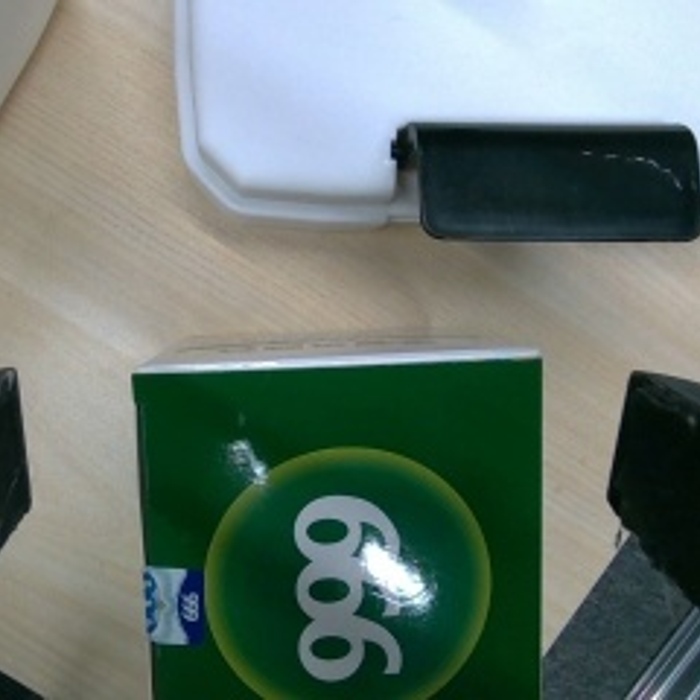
Question: Holding the camera still, in which sideways direction must the black latch be moved to be centred in the image?
Answer: left

Question: What horizontal direction, left or right, takes the black latch to the green box @ (x=339, y=520) in this picture?
Answer: left

Question: Does the black latch need to move down or up in the image so that it reaches the green box @ (x=339, y=520)?
Answer: down

